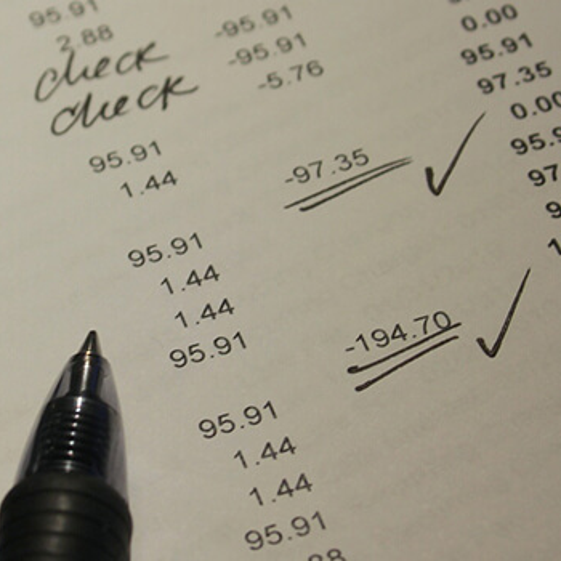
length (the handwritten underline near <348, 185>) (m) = 0.014
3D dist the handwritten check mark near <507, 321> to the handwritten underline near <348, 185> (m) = 0.022
